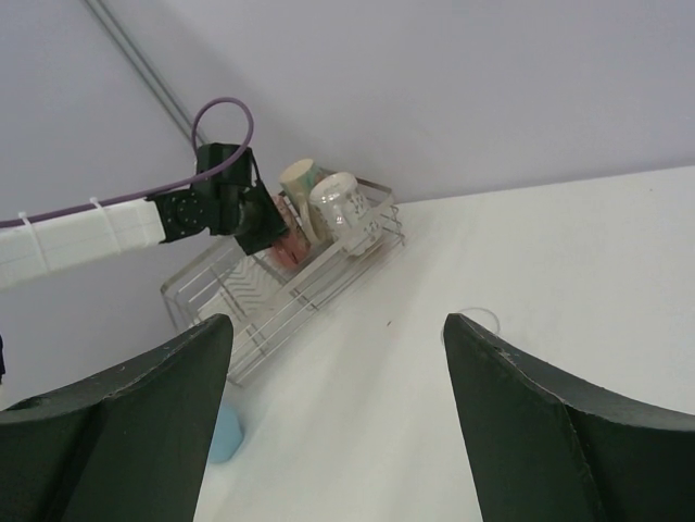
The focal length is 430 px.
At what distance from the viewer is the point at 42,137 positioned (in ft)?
2.446

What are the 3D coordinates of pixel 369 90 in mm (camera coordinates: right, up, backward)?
(38, 293, -717)

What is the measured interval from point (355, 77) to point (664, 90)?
43.6cm

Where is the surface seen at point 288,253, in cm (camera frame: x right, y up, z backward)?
(-10.9, 2.0, -79.0)

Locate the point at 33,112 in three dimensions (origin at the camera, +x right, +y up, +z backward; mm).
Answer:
(-550, 266, -735)

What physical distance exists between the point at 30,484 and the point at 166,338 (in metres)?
0.931

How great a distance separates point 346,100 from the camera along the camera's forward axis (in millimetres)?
750

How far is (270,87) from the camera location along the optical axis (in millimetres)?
800

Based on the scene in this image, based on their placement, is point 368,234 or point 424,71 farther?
point 368,234

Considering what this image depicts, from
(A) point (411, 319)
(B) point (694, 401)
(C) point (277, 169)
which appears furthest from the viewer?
(C) point (277, 169)

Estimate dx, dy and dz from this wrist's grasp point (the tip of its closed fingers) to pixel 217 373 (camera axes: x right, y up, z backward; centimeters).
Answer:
(-3.6, -1.4, 1.8)

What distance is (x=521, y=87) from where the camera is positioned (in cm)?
60.6

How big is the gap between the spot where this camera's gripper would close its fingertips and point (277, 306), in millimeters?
648

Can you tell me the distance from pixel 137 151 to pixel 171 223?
0.478 meters

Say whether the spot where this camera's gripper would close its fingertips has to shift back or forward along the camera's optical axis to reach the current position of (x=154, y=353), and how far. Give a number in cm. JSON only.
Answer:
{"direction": "back", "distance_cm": 4.6}

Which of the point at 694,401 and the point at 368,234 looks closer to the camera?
the point at 694,401

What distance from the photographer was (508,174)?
0.718 metres

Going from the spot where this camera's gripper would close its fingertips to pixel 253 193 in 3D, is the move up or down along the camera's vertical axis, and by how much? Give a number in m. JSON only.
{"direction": "up", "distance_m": 0.126}

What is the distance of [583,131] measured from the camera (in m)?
0.613

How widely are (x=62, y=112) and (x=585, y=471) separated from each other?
953mm

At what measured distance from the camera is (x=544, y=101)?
0.608 m

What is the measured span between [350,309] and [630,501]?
63.1 centimetres

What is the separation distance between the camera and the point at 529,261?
58.3 cm

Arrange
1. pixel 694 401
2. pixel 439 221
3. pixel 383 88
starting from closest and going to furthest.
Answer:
pixel 694 401 < pixel 383 88 < pixel 439 221

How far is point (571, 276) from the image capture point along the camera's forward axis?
530 millimetres

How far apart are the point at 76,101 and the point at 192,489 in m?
0.901
